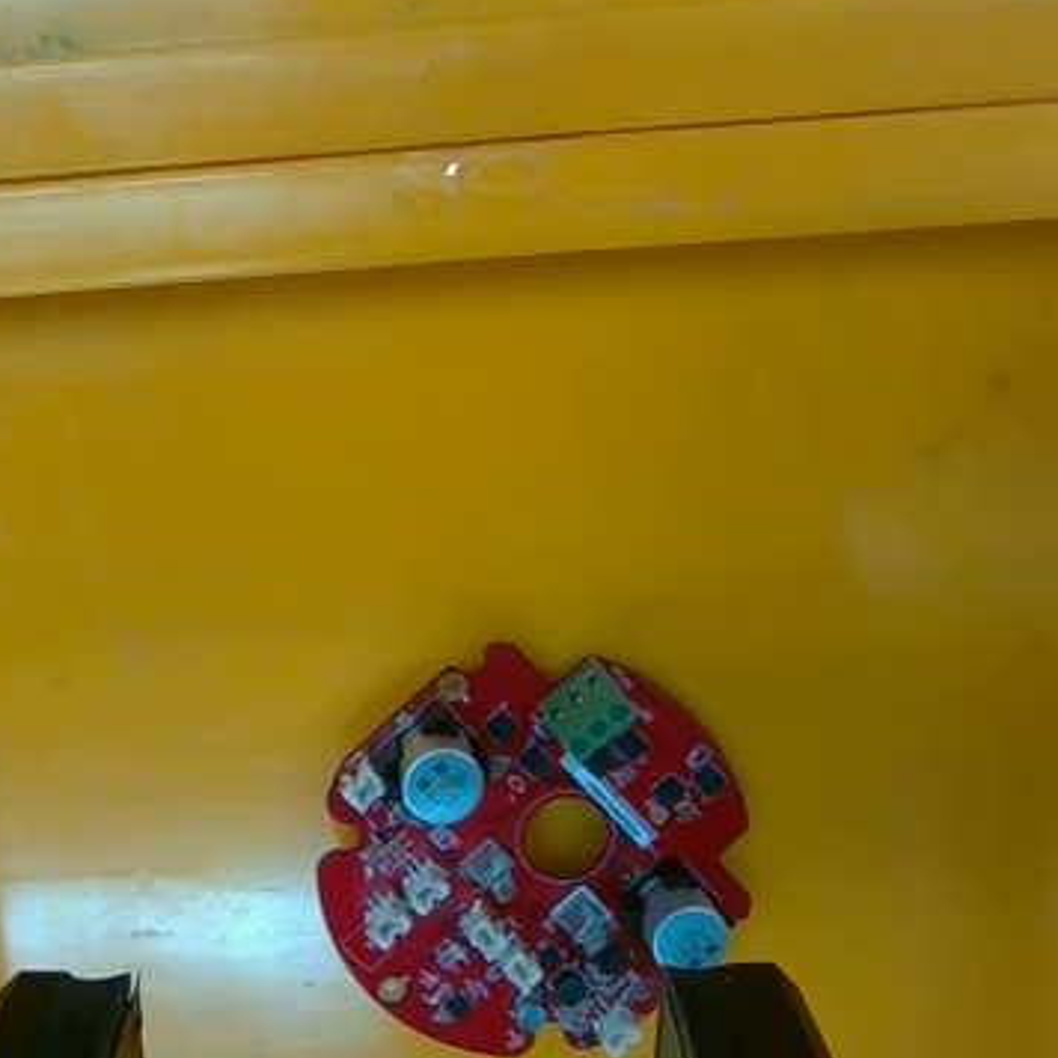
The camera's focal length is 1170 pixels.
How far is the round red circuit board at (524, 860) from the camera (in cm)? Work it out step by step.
Real size ≈ 9.1 cm
Endpoints: (387, 1012), (671, 699)
Size in the image = √((671 − 387)² + (1012 − 699)²) = 423 px
Depth = focal length × real size ÷ size in the image = 1170 × 9.1 ÷ 423 = 25.2 cm
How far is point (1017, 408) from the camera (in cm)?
22.8
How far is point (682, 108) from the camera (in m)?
0.152
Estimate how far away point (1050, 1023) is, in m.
0.268
